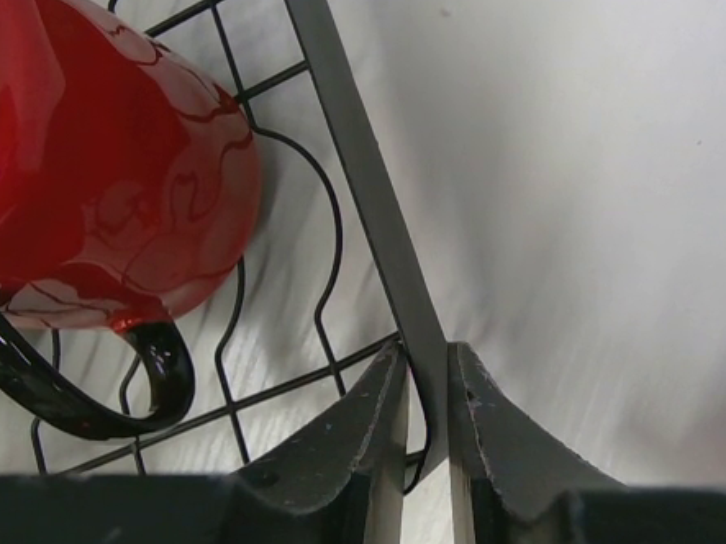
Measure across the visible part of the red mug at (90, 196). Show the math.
Physical size ≈ 9.9 cm
Opposite edges: (90, 0), (90, 438)
Size in pixels = 438 − 0 = 438 px
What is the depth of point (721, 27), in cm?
19.5
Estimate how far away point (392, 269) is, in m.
0.152
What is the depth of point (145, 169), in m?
0.150
